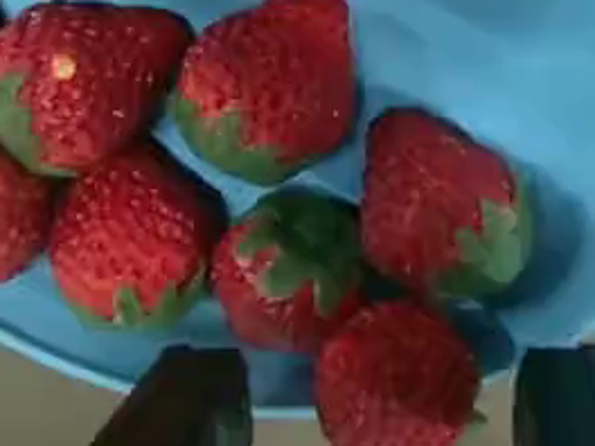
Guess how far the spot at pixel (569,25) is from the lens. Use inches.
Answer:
Depth: 6.2 inches.
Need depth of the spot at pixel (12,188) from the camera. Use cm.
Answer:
Close to 17.3 centimetres.
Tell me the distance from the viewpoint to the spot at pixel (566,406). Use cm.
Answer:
It's about 12.1 centimetres away.
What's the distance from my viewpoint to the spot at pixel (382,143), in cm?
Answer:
Maybe 16.7 centimetres.
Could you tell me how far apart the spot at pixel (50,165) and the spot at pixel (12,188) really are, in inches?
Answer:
They're about 0.5 inches apart.
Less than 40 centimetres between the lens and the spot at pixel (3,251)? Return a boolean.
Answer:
True
